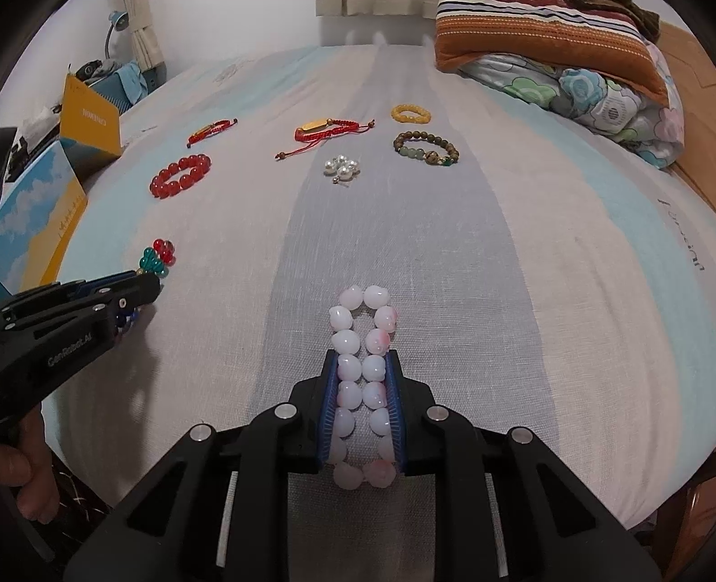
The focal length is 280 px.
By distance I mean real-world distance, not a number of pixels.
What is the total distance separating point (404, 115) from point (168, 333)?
1.198 feet

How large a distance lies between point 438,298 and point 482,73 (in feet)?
2.547

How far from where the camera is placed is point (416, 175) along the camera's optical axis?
0.208m

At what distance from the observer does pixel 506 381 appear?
11.4 cm

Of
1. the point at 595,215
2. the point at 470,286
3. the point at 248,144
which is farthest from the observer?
the point at 248,144

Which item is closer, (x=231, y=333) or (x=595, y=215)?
(x=231, y=333)

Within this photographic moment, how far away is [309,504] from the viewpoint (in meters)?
0.087

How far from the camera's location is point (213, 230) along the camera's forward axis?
17.7 cm

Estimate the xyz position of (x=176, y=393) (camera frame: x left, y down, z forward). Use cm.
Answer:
(9.3, 5.2, 11.3)

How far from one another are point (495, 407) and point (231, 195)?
0.751 feet

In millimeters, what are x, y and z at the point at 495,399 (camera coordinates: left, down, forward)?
(-63, 50, 110)

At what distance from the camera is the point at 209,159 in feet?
0.781

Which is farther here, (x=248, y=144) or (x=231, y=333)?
(x=248, y=144)

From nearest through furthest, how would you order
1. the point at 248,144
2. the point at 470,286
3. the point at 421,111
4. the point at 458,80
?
1. the point at 470,286
2. the point at 248,144
3. the point at 421,111
4. the point at 458,80

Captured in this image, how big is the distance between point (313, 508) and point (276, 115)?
17.16 inches

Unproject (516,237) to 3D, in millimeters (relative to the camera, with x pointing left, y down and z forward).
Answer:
(-109, -37, 167)

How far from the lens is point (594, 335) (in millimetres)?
121

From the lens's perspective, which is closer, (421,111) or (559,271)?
(559,271)

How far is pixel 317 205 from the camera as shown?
0.611ft

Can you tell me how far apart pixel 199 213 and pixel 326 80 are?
515mm

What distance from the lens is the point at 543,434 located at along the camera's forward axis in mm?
97

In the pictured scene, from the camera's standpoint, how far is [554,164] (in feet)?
0.796

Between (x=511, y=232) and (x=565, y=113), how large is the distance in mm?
676
